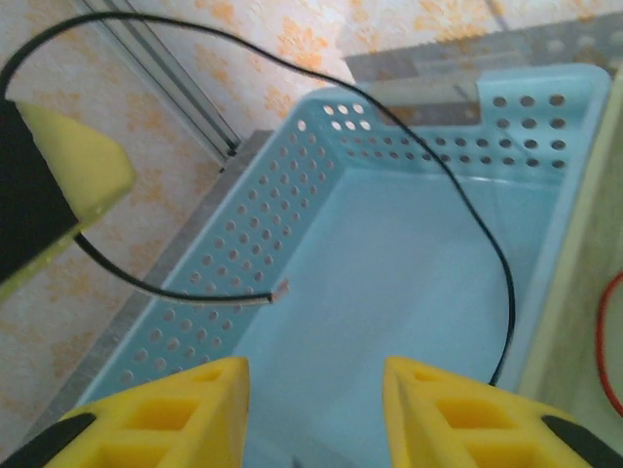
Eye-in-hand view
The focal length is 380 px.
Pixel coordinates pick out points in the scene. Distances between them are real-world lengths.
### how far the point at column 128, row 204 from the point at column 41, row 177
Approximately 0.411 metres.

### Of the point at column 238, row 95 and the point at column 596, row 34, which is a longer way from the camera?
The point at column 238, row 95.

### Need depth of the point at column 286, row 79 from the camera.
Approximately 0.387 metres.

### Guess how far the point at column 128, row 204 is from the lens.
Approximately 0.478 metres.

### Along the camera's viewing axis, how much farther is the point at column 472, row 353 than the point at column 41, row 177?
Approximately 0.111 metres.

